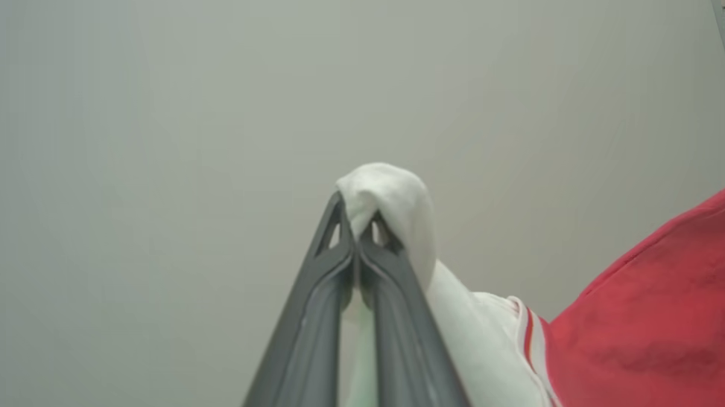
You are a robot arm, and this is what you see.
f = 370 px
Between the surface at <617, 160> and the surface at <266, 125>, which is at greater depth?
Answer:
The surface at <617, 160>
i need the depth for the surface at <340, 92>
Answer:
About 44.8 cm
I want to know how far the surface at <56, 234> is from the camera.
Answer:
About 38.8 cm
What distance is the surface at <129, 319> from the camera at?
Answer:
About 40.6 cm
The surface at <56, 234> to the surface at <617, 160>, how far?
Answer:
About 74.7 cm
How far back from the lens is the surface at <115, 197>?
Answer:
About 40.9 cm
